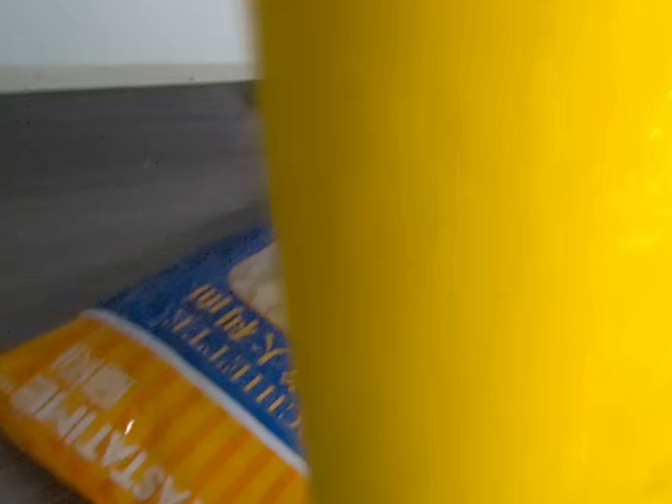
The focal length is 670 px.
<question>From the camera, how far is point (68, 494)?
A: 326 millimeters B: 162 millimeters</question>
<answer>A</answer>
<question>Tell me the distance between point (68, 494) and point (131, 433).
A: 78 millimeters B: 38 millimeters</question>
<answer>B</answer>
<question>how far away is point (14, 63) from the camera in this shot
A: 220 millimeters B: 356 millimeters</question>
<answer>B</answer>
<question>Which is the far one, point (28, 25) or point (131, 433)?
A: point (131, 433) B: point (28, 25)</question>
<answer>B</answer>
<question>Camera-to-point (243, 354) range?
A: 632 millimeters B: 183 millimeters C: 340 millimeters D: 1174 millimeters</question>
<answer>C</answer>
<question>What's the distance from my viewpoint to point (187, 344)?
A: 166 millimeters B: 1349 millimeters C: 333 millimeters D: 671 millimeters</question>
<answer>C</answer>
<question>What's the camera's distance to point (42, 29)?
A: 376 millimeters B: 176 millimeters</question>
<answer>A</answer>
